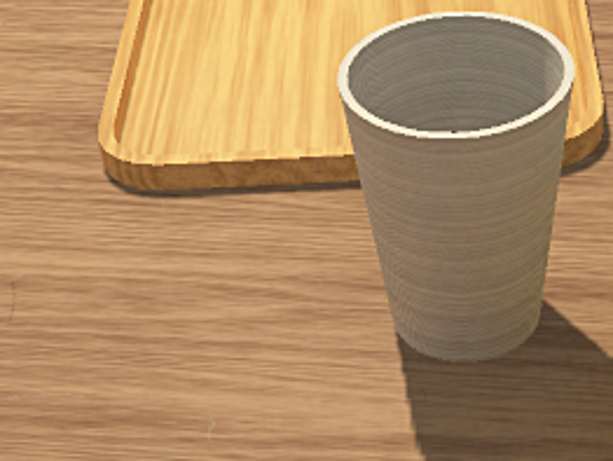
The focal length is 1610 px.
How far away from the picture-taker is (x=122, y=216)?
2.124ft

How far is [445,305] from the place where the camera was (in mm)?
541

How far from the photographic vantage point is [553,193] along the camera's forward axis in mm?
529

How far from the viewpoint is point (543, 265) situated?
0.550 metres

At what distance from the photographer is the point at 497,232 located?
1.700 ft

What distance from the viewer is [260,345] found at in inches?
22.73

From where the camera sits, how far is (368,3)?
0.758 m

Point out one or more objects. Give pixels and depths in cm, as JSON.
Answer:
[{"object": "cup", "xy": [459, 188], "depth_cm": 50.3}]
